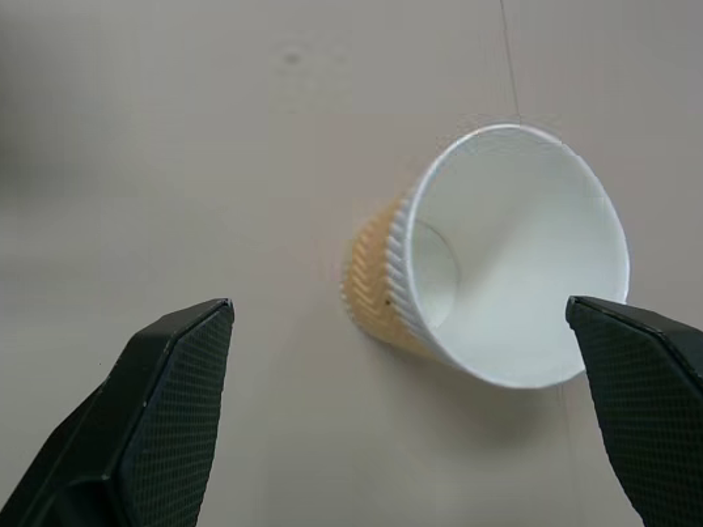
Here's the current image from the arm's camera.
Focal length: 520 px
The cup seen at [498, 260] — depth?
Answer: Around 208 mm
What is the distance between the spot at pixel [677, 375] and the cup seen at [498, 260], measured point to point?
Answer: Around 140 mm
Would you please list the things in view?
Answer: A paper cup, two dark gripper fingers and a pale surface.
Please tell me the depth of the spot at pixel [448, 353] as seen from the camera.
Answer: Around 147 mm
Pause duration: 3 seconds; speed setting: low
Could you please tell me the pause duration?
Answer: 3 seconds
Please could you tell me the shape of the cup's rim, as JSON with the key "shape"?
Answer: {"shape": "round"}
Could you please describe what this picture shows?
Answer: An empty paper cup with a white inside and a tan, ridged outer section lies on its side on a plain pale surface, between two dark gripper fingers.
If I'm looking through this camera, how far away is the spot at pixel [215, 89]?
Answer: Around 213 mm
